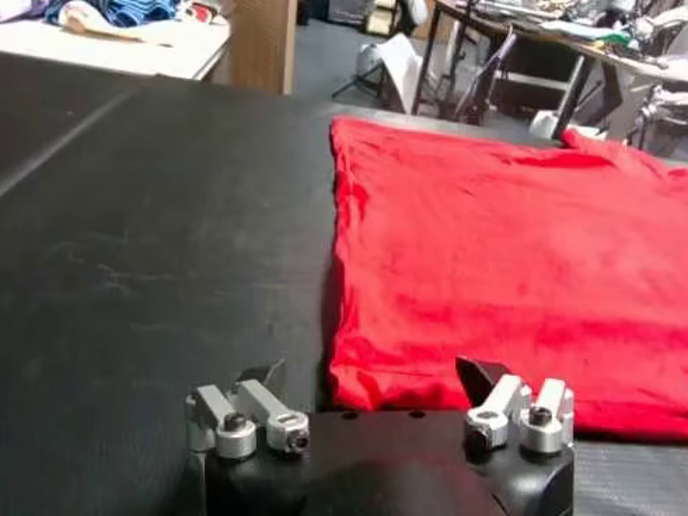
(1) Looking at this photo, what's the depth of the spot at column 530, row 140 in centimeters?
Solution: Close to 64.3 centimeters.
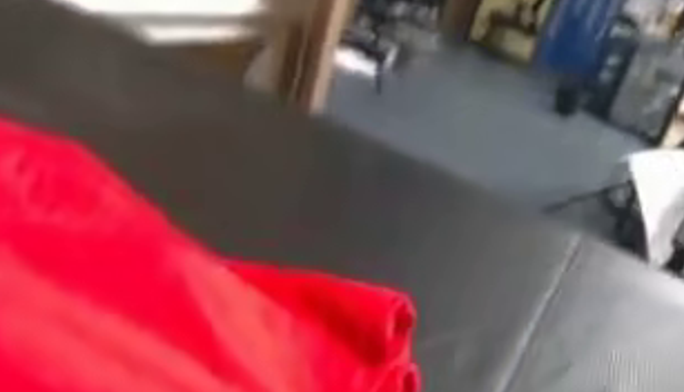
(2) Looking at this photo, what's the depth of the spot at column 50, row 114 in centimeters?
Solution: Close to 45.7 centimeters.
